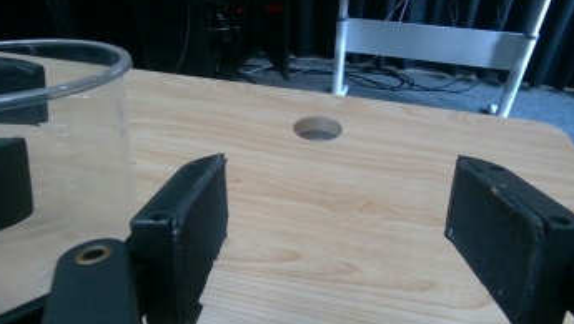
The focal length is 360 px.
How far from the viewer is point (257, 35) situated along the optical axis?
204.7 centimetres

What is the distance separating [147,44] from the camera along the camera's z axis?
1.531m

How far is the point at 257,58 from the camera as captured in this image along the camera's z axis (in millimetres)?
2176

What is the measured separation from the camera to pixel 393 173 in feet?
0.999

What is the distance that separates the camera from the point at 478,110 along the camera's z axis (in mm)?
1670

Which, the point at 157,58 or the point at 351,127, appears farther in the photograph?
the point at 157,58

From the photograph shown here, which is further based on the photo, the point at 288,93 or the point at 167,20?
the point at 167,20

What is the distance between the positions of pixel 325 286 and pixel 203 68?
5.108 ft

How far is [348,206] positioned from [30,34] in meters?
1.538

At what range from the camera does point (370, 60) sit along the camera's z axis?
6.819 feet

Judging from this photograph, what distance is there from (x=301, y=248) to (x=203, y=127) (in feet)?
0.619

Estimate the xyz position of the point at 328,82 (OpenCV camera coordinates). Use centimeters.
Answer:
(22.7, -43.3, 195.3)

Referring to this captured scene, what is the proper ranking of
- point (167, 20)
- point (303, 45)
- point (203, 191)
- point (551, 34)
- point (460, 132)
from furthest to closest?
1. point (303, 45)
2. point (551, 34)
3. point (167, 20)
4. point (460, 132)
5. point (203, 191)

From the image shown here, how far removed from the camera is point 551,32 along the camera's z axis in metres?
1.709

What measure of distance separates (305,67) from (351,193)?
1.909 meters

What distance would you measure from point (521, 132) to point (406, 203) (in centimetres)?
18.2

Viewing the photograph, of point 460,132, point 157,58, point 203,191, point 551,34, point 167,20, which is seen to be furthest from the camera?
point 551,34

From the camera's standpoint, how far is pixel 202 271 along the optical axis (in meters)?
0.089

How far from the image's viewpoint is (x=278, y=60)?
68.07 inches

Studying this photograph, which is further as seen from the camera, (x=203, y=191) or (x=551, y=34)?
(x=551, y=34)

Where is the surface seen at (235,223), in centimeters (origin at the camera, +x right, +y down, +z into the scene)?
(-3.6, 4.4, 25.9)

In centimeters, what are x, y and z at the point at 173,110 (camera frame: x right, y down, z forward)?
(-12.4, -5.7, 40.3)

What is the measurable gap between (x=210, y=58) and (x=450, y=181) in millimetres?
1525
